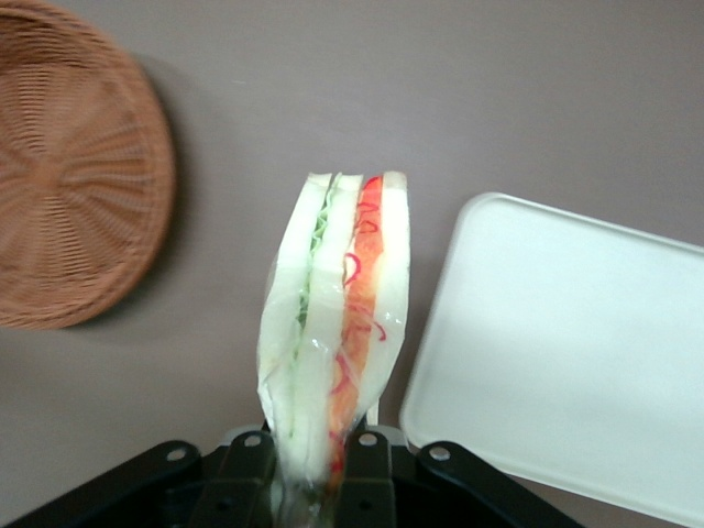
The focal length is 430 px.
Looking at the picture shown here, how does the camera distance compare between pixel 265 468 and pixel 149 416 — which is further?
pixel 149 416

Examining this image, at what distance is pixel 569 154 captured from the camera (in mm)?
400

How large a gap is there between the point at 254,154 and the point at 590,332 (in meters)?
0.373

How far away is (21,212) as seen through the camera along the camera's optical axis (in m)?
0.430

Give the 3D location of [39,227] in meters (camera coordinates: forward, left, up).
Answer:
(0.430, 0.321, 0.043)

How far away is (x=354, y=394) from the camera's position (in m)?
0.126

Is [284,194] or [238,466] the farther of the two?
[284,194]

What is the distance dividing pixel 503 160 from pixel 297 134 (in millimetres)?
199

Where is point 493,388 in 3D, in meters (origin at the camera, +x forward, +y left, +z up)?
(0.429, -0.139, -0.120)

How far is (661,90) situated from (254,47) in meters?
0.380

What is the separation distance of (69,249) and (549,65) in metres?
0.500

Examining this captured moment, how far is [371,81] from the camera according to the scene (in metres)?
0.405

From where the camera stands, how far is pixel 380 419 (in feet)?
1.460

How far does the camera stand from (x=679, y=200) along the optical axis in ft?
1.305

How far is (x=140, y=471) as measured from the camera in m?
0.102

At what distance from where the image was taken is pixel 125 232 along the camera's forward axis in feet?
1.386

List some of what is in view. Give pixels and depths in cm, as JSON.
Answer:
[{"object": "reddish-brown wicker basket", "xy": [67, 164], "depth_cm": 41.9}, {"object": "cream tray", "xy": [573, 351], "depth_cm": 41.9}, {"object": "sandwich", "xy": [336, 319], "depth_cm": 13.3}]
